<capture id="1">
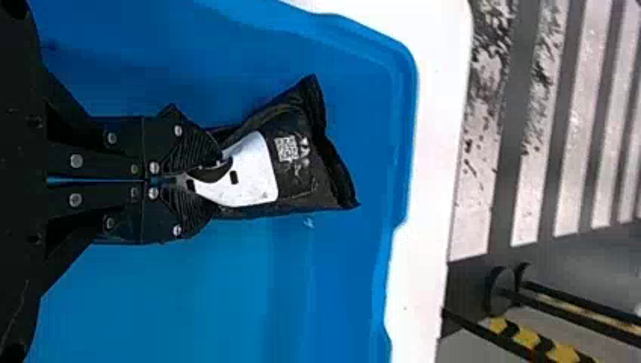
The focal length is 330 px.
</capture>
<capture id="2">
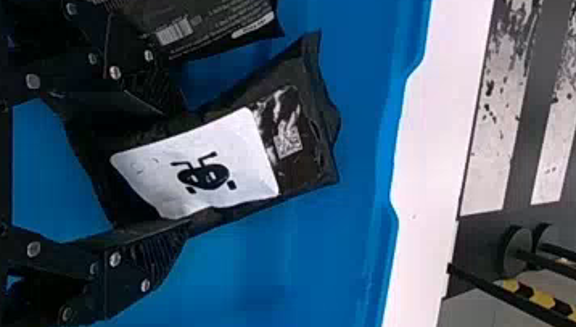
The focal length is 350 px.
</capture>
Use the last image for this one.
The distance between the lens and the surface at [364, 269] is 0.7 feet.
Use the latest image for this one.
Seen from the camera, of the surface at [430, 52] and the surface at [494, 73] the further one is the surface at [494, 73].
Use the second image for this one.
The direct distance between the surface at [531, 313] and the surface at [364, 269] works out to 4.7 feet.
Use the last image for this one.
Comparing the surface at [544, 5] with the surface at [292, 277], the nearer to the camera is the surface at [292, 277].
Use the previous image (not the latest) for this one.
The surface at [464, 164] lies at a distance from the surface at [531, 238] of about 3.7 feet.
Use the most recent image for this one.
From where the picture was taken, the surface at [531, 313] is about 4.0 feet away.
